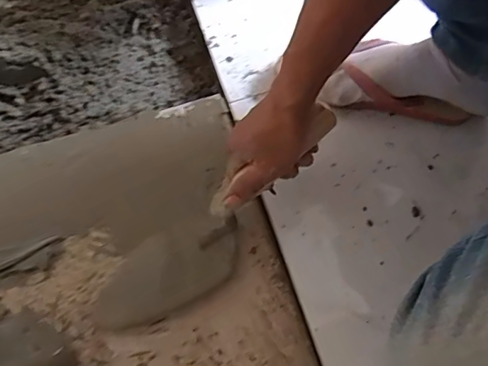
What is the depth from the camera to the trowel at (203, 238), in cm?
47.5
